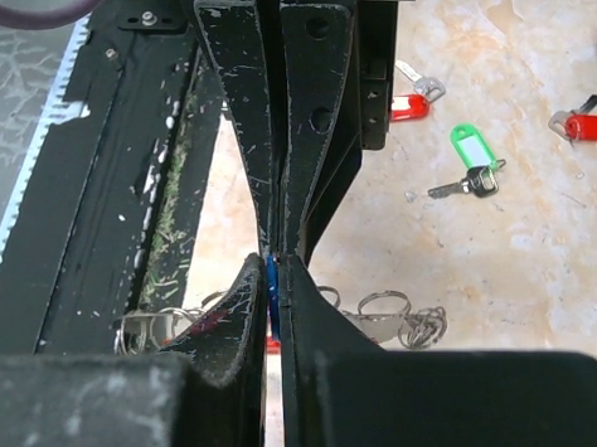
The distance from the camera to point x=525, y=226 comes out to thirty-seven centimetres.
The camera sees point x=282, y=126 at a depth of eighteen centimetres.
Measured from the camera, the closer of point x=370, y=173 and point x=63, y=363 is point x=63, y=363.
Out of point x=530, y=369 and point x=554, y=34, the one further from the camera is point x=554, y=34.
The Euclidean distance from point x=282, y=126 to point x=554, y=34 measures thirty-six centimetres.
Point x=370, y=173 and point x=63, y=363 are thirty-seven centimetres apart.
